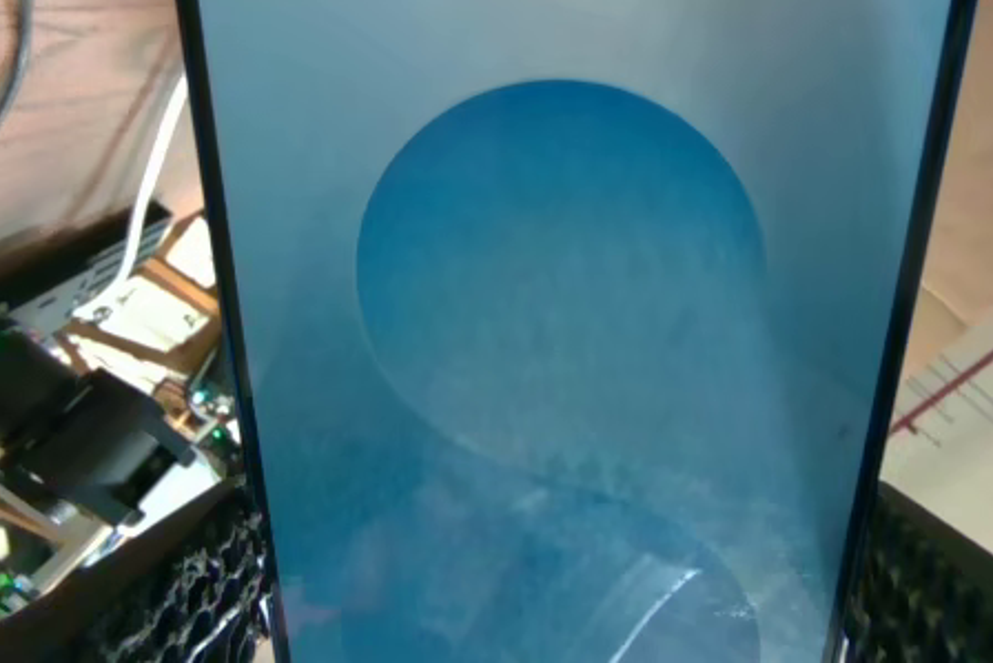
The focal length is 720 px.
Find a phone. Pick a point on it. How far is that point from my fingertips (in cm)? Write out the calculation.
Where the fingertips would meet: pixel (551, 520), depth ≈ 9.5 cm
Phone: pixel (577, 78), depth ≈ 7.0 cm
Forward = object depth − fingertip depth = 7.0 − 9.5 = -2.5 cm
Right of the fingertips ≈ 0.3 cm
Down from the fingertips ≈ -5.2 cm
Distance = √(forward² + right² + down²) = √((-2.5)² + 0.3² + (-5.2)²) = 5.8 cm
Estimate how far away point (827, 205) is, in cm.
7.4
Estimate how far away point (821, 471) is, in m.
0.084
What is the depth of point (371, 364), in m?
0.080
